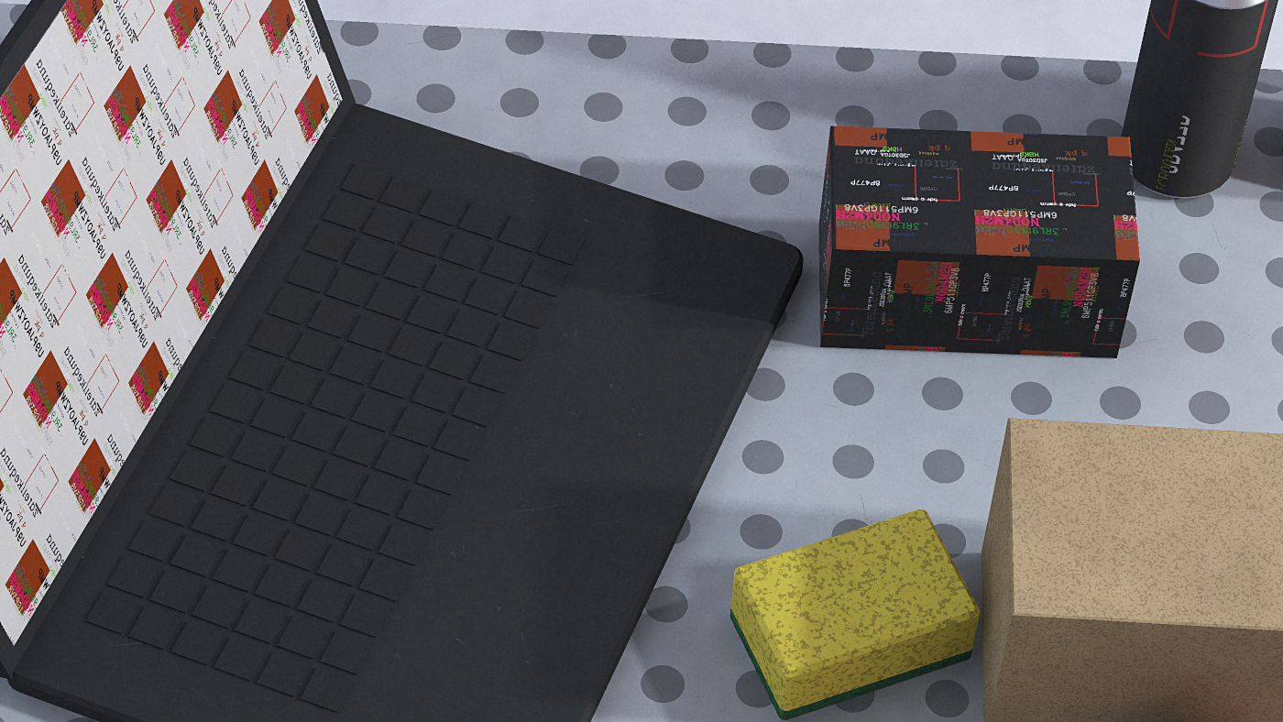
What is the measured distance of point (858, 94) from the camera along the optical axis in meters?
1.597

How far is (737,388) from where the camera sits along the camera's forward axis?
1.479 meters

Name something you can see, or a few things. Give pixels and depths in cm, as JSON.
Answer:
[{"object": "sponge", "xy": [853, 614], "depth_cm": 138.3}]

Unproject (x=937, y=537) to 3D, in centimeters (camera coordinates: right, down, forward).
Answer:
(12.1, 7.2, 140.7)

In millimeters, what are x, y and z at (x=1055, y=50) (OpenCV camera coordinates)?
(309, -231, 2580)

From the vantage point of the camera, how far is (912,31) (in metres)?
2.587

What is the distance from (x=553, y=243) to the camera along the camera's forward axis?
152.2cm

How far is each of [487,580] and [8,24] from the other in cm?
38.8

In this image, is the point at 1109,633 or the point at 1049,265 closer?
the point at 1109,633

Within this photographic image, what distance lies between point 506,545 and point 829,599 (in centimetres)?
13.8

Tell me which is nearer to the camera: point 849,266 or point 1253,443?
point 1253,443

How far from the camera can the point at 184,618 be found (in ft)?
4.591

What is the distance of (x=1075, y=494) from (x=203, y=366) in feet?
1.252

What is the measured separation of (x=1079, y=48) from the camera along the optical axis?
258.2 centimetres

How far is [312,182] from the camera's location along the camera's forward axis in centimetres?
153.9

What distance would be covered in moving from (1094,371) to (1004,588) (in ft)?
0.622

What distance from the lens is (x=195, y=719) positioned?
137.1cm
